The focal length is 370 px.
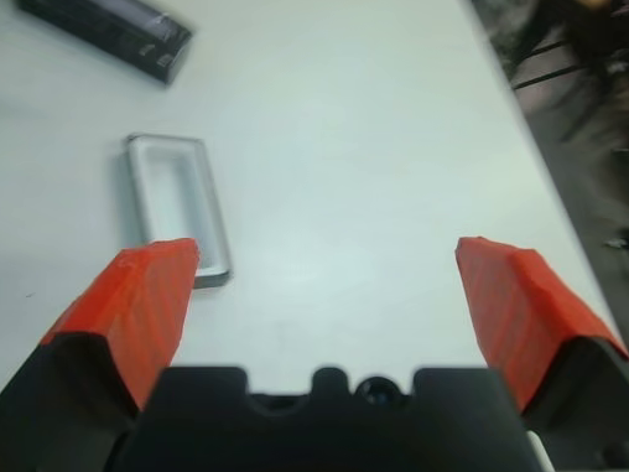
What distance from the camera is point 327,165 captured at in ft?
1.172

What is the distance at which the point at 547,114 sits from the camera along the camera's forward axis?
2.680m

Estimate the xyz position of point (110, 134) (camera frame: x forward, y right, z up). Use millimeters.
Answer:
(265, -138, 68)

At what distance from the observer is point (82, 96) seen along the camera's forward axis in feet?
0.879

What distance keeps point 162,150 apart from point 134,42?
8.5cm

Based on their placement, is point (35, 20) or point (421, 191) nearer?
point (35, 20)

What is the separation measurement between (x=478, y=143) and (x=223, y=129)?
37.3cm

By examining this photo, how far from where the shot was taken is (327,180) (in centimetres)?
34.9

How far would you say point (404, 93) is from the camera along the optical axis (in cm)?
48.4

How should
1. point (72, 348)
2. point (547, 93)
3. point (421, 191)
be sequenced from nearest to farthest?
1. point (72, 348)
2. point (421, 191)
3. point (547, 93)

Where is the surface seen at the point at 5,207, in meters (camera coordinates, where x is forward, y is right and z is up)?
(0.213, -0.173, 0.016)

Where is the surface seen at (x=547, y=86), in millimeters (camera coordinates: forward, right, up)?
(2926, 1792, 1143)

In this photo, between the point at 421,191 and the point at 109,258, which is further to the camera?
the point at 421,191

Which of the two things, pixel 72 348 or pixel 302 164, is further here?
pixel 302 164

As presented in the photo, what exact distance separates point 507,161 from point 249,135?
406 mm

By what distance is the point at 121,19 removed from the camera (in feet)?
0.925

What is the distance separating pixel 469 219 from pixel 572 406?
1.291 feet

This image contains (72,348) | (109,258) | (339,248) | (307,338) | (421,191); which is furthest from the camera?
(421,191)

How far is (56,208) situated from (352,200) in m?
0.228

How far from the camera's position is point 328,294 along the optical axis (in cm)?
29.3

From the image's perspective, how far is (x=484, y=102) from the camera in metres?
0.597

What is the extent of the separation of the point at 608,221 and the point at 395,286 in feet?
9.417

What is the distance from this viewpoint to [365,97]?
438 millimetres
